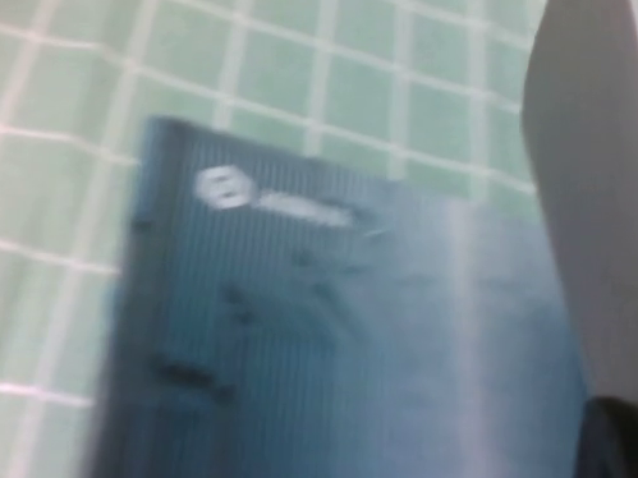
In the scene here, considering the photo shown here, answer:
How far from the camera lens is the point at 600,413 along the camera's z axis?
0.108 m

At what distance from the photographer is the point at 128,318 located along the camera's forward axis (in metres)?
0.246

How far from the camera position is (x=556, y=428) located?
10.65 inches

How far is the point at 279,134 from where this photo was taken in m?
0.315

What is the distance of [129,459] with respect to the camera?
0.740ft

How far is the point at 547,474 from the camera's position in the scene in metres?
0.262

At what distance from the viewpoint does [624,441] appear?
0.098 m

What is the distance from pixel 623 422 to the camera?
10.4cm

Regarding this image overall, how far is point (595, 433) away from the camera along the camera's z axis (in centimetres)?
10.5
